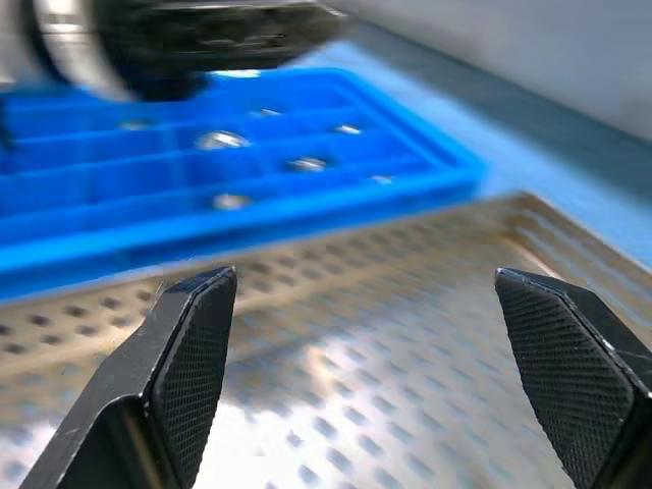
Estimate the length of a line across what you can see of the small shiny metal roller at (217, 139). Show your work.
Physical size ≈ 3.4 cm
Edge pixels: (197, 141), (242, 137)
Apparent size = √((242 − 197)² + (141 − 137)²) = 45 px
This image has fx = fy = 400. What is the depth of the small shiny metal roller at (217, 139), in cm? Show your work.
Distance from the camera = focal length × physical size / apparent size = 400 × 3.4 / 45 = 30.2 cm
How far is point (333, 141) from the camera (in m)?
0.314
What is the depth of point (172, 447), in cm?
6.4
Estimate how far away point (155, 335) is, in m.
0.068
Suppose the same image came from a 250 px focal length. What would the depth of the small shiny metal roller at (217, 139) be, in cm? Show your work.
Distance from the camera = focal length × physical size / apparent size = 250 × 3.4 / 45 = 18.9 cm
